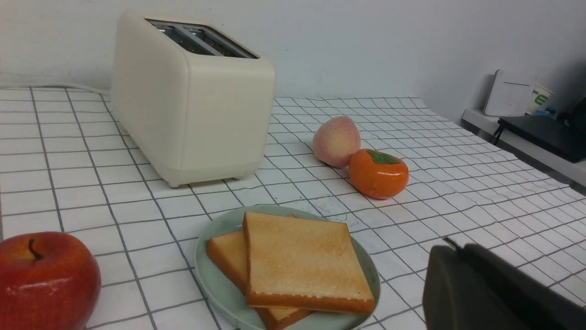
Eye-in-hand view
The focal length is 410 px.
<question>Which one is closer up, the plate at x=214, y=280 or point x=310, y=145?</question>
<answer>The plate at x=214, y=280</answer>
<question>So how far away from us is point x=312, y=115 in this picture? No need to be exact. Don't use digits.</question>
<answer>Eighty-seven centimetres</answer>
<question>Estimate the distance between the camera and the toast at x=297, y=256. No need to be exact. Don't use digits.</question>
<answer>Forty centimetres</answer>
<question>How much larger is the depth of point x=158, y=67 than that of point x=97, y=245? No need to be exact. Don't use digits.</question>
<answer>Seven centimetres</answer>
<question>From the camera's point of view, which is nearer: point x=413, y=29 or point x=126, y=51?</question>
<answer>Point x=126, y=51</answer>
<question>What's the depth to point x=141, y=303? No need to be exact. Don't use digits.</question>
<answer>Thirty-four centimetres</answer>
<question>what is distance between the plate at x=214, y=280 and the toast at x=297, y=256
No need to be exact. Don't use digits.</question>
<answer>Eight centimetres</answer>
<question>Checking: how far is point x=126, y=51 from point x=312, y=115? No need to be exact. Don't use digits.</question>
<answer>Forty-three centimetres</answer>
